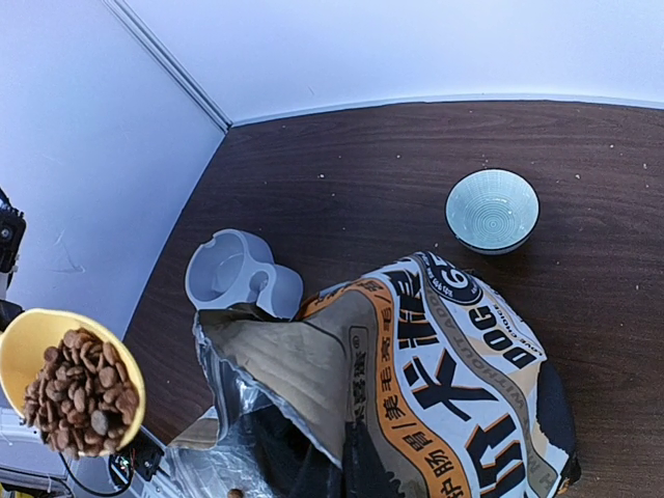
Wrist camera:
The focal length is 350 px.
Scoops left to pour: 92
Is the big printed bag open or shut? The bag is open at its top.
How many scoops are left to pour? 92 scoops
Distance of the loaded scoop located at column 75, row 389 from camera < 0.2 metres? Yes
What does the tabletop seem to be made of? Dark brown wood or wood-look laminate
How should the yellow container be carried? Keep it level and move it slowly so that nothing spills out.
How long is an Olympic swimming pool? 50 metres
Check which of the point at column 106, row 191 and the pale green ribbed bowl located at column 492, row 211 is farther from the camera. The point at column 106, row 191
